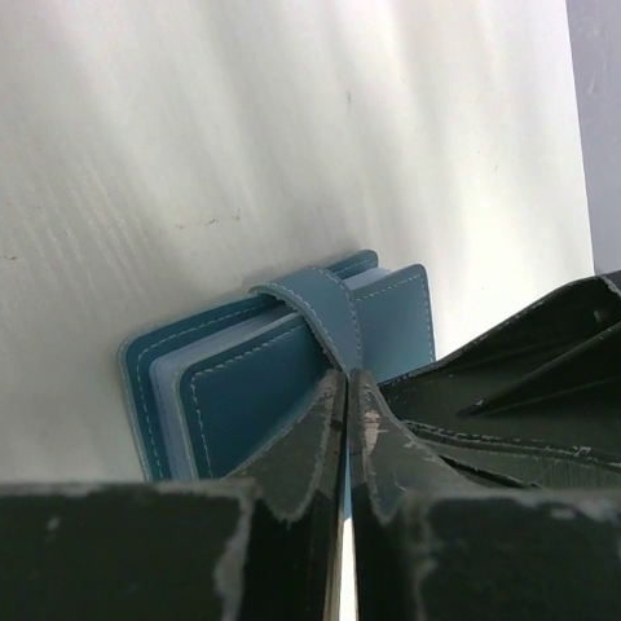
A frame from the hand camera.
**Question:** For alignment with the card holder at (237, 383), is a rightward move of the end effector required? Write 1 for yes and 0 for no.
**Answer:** 0

